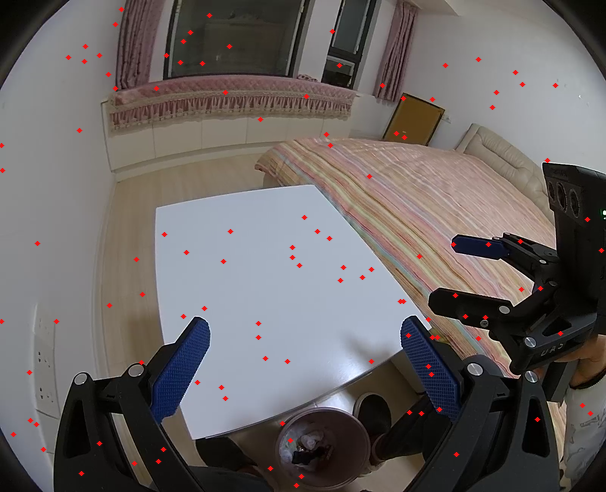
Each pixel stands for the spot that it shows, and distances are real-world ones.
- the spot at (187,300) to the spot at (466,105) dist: 2.943m
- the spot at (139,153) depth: 1.152m
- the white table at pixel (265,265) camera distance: 0.332m
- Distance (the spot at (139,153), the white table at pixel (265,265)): 1.502m
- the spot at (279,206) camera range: 0.435m
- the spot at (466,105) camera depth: 1.693m
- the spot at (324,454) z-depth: 0.481m
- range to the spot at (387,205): 0.683m
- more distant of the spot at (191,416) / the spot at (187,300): the spot at (187,300)
